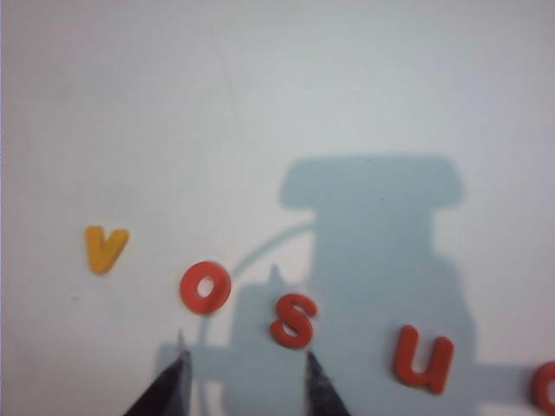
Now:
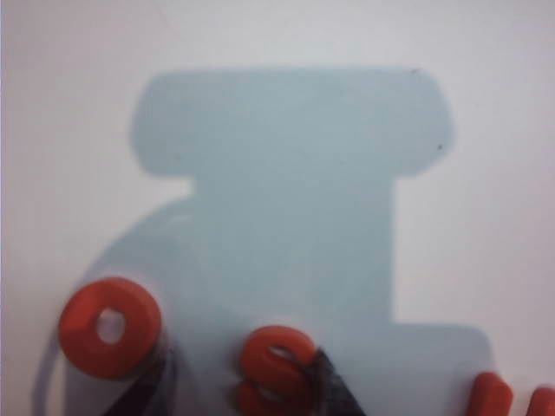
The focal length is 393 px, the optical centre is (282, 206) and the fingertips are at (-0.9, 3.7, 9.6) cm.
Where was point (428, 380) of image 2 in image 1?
[376, 327]
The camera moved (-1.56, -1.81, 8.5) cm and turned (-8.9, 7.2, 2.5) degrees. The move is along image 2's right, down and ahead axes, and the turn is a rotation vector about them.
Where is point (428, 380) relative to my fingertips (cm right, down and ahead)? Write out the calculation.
Same point in image 1: (376, 327)
Lens distortion: small
With the camera's turn undone = (376, 327) rotated by (8.9, -7.2, -2.5) degrees = (326, 258)
Disparity in y = 258 - 380 = -122 px
Pixels from centre = 258 - 206 = 52 px
Depth = (focal length · move down - pixels from centre · move ahead) / disparity = (393 · (-1.81) - 52 · 8.5) / (-122) = (-711.33 - 442) / (-122) = -1153.33 / (-122) = 9.5 cm
Right of the camera = (x - centre x) · depth / focal length = (428 - 282) · 9.5 / 393 = 3.5 cm
Down from the camera = (y - centre y) · depth / focal length = (380 - 206) · 9.5 / 393 = 4.2 cm
From the fingertips = (right, down, depth) - fingertips = (3.5, 4.2, 9.5) - (-0.9, 3.7, 9.6) = (4.4, 0.5, -0.1) cm
Between the fingers? maybe
